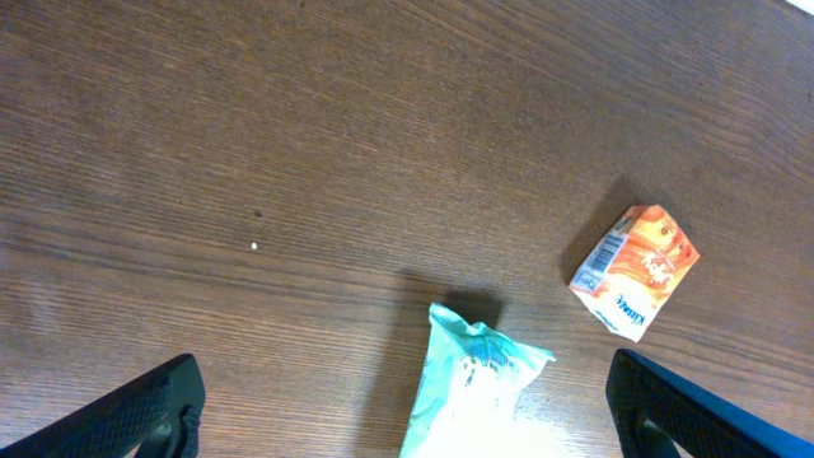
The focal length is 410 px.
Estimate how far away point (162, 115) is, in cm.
19.2
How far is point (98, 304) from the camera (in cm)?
19.6
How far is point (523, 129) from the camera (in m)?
0.249
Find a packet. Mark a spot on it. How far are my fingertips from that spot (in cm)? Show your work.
Where the fingertips would meet: pixel (403, 376), depth ≈ 9.5 cm
Packet: pixel (637, 265), depth ≈ 25.7 cm
Forward = object depth - fingertip depth = 25.7 - 9.5 = 16.2 cm
Right of the fingertips ≈ 14.5 cm
Down from the fingertips ≈ -1.2 cm
Total distance = √(forward² + right² + down²) = √(16.2² + 14.5² + (-1.2)²) = 21.8 cm
